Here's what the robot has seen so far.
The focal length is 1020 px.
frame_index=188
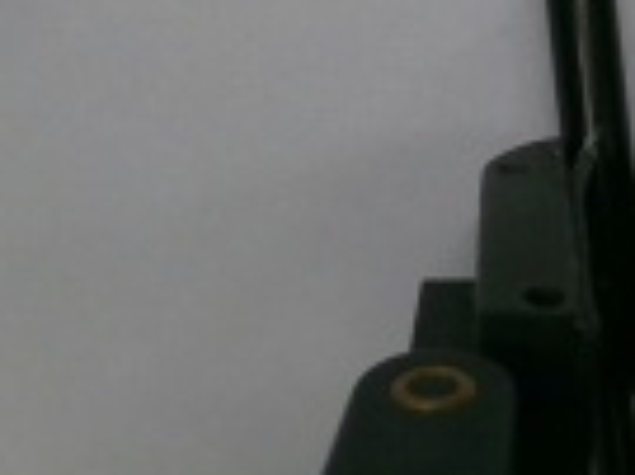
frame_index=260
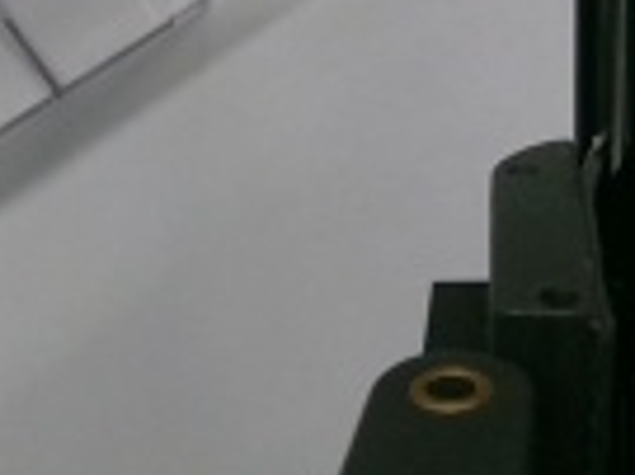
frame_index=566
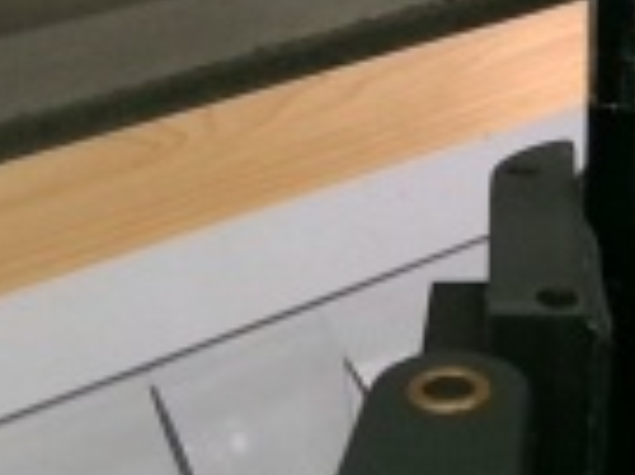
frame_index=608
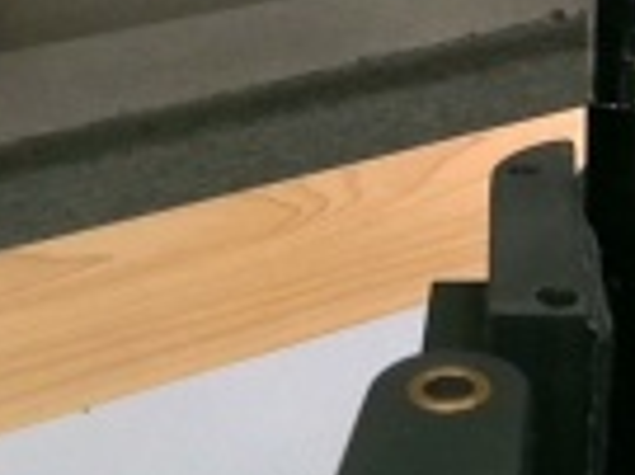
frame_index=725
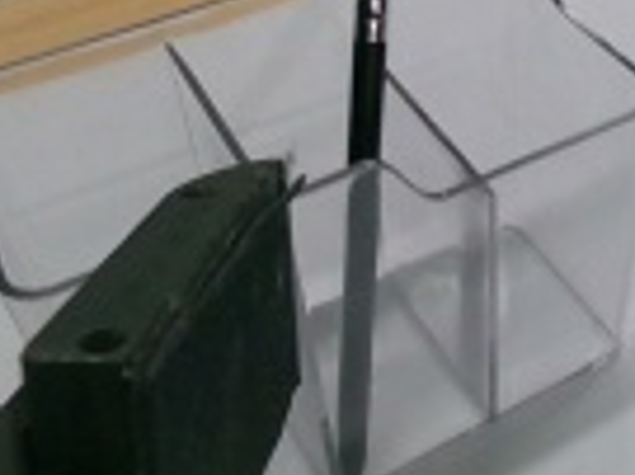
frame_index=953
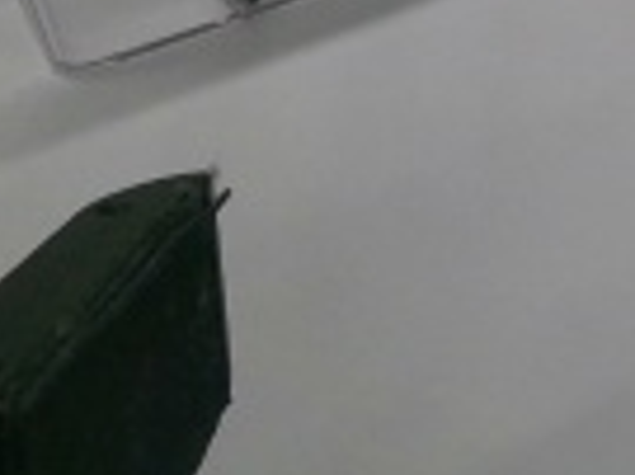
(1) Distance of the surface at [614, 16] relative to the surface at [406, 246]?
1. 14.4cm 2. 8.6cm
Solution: 2.
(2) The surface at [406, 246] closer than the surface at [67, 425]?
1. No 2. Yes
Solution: 1.
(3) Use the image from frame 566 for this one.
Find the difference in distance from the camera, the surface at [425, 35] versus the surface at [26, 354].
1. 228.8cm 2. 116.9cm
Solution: 2.
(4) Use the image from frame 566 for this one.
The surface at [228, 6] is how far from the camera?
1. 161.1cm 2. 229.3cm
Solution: 1.
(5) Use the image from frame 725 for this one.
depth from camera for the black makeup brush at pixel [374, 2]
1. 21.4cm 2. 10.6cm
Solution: 1.
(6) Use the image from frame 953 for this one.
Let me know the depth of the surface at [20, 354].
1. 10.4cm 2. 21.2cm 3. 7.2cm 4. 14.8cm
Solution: 3.
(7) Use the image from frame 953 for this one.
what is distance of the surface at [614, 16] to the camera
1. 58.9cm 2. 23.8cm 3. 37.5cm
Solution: 2.
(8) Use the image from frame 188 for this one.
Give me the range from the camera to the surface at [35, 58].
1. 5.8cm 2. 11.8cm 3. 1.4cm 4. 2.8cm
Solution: 2.
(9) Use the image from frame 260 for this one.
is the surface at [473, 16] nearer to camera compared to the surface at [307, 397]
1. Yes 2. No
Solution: 2.
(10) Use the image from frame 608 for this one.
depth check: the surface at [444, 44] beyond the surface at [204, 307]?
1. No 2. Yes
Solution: 2.
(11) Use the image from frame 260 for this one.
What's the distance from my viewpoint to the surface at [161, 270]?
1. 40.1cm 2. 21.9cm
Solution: 2.
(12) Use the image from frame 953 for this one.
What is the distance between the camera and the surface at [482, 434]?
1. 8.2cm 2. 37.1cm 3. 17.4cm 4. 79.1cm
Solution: 3.
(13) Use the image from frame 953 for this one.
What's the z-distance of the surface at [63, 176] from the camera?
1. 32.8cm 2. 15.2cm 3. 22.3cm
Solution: 3.
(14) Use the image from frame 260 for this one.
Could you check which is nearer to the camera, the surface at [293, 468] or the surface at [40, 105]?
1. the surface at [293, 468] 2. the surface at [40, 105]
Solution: 1.
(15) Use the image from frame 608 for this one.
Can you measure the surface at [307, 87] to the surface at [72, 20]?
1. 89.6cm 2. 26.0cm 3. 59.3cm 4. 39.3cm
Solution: 4.
